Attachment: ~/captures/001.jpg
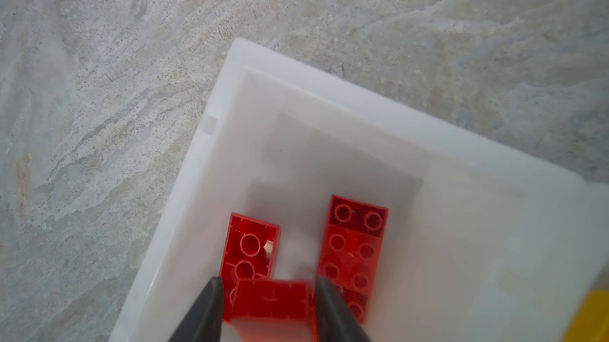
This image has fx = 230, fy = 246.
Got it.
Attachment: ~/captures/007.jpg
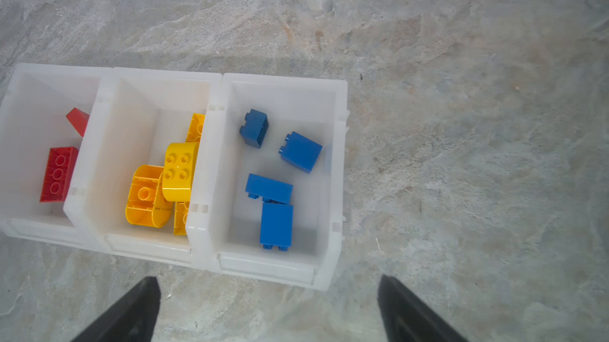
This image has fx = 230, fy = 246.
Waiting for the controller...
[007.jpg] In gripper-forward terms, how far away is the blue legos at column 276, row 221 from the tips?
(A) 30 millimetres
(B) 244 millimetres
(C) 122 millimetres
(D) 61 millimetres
C
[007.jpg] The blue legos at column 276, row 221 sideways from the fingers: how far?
Right by 9 millimetres
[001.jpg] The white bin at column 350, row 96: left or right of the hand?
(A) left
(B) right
B
